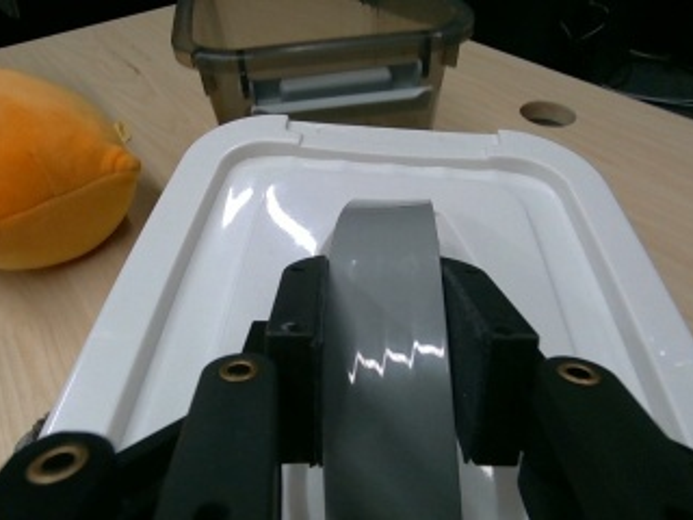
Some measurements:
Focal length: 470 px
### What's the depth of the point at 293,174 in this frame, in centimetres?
Maybe 18.4 cm.

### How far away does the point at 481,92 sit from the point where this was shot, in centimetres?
Depth: 47.0 cm.

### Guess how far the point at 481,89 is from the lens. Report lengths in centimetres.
It's roughly 47.2 cm from the lens.

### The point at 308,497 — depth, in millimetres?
88 mm from the camera.

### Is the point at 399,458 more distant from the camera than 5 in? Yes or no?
no

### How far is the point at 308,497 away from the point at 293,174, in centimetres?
approx 12.5 cm

